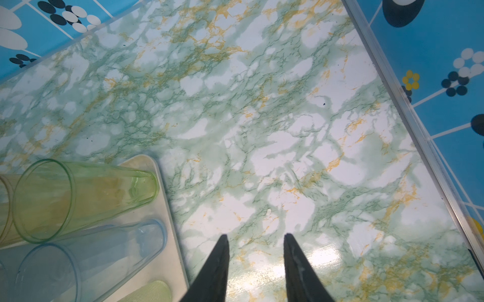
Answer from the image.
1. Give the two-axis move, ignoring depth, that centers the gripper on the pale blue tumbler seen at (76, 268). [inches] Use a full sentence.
The move is 7.0 in to the left and 3.6 in down.
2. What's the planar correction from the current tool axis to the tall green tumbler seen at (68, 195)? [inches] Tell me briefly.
Shift 7.4 in to the left and 1.2 in down.
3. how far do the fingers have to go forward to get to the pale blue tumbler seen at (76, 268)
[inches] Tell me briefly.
Something like 1.5 in.
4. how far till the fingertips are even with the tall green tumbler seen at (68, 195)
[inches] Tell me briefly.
The tall green tumbler seen at (68, 195) is 2.8 in ahead.
